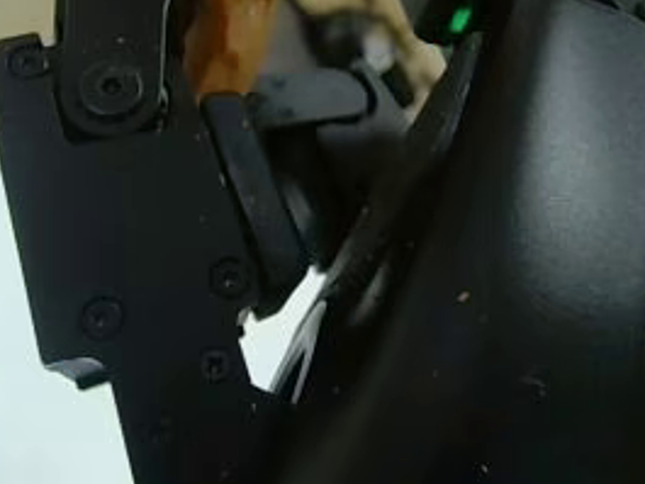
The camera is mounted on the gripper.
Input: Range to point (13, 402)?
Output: 0.327 metres.
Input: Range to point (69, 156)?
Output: 0.075 metres.
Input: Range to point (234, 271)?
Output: 0.075 metres.
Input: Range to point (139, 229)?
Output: 0.074 metres.
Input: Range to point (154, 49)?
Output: 0.079 metres.
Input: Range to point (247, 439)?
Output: 0.070 metres.
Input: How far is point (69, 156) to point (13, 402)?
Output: 0.286 metres.
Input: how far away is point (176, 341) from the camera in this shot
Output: 0.072 metres.
